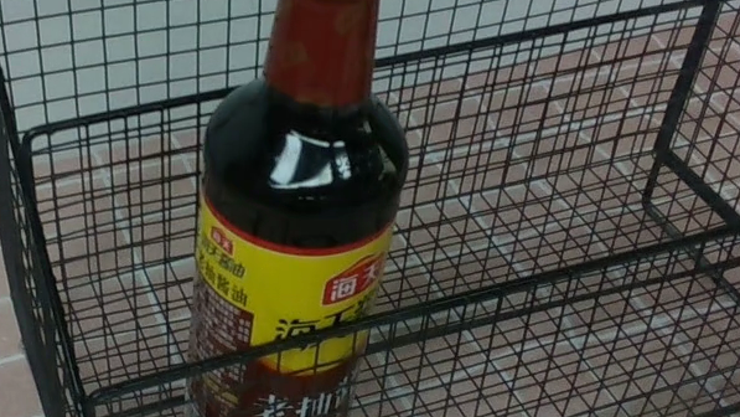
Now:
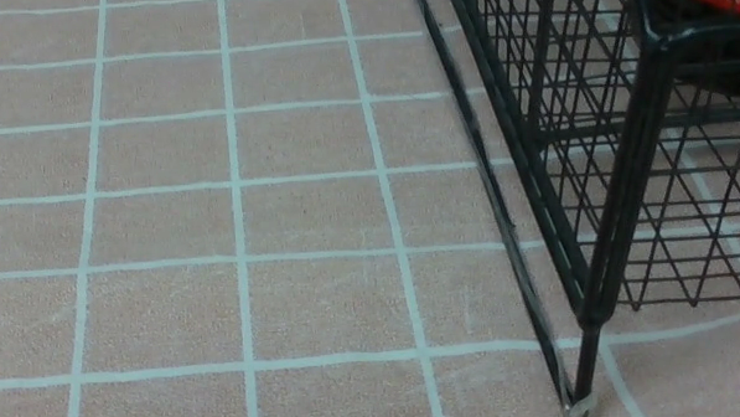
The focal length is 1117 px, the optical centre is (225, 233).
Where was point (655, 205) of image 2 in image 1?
out of view
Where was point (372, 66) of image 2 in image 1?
out of view
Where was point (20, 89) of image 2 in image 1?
out of view
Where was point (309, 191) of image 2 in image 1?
out of view
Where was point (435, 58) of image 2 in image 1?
out of view
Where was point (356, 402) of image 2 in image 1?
out of view
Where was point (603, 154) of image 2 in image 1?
out of view
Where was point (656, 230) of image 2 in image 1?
out of view
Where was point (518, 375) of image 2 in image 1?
out of view
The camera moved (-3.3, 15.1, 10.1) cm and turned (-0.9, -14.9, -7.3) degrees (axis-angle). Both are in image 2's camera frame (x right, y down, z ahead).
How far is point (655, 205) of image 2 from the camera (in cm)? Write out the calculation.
Match in image 1: out of view, so can't triangulate
Estimated depth ≈ 33.8 cm
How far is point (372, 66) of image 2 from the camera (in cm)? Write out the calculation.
Match in image 1: out of view, so can't triangulate
Estimated depth ≈ 41.1 cm
